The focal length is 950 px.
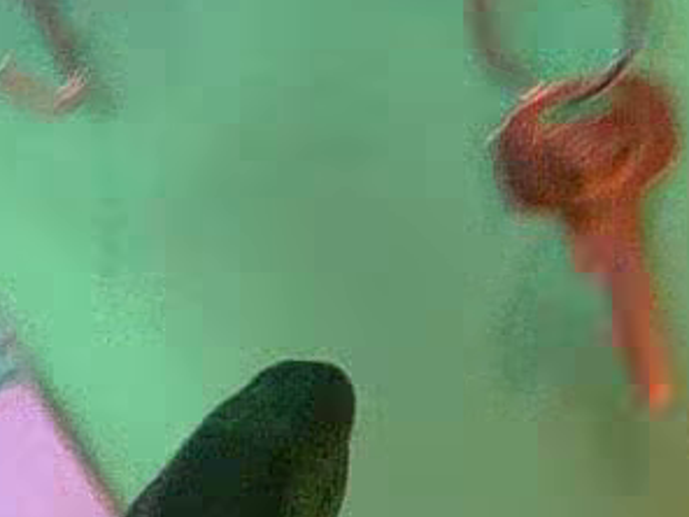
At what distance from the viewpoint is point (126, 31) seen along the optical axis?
169mm

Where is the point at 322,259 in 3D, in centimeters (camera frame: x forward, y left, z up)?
(17.2, 0.4, 0.0)

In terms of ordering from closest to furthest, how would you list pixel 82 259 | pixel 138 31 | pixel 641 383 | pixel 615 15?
pixel 615 15, pixel 641 383, pixel 138 31, pixel 82 259

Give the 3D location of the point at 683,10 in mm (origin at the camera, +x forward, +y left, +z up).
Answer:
(121, -45, 33)

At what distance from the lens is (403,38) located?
0.143m

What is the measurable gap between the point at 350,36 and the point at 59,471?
145 mm

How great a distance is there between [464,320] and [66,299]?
9.8 centimetres

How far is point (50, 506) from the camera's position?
0.243 metres

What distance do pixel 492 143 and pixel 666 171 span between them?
27 millimetres

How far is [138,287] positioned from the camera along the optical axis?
202 millimetres

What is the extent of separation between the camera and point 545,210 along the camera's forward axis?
0.468ft

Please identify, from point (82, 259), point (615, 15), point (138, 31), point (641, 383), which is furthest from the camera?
point (82, 259)

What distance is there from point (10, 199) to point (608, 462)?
13.3 cm

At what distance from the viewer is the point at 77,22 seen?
17.4cm

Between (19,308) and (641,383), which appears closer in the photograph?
(641,383)

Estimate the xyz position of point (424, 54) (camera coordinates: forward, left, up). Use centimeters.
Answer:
(14.2, -1.2, 3.0)

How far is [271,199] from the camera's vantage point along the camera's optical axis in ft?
0.562

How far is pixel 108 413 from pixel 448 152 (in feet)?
0.395

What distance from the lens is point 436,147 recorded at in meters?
0.148

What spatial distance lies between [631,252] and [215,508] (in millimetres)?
87

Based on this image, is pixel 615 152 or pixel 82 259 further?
pixel 82 259

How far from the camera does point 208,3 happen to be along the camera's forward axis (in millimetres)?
158

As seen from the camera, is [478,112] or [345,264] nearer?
[478,112]
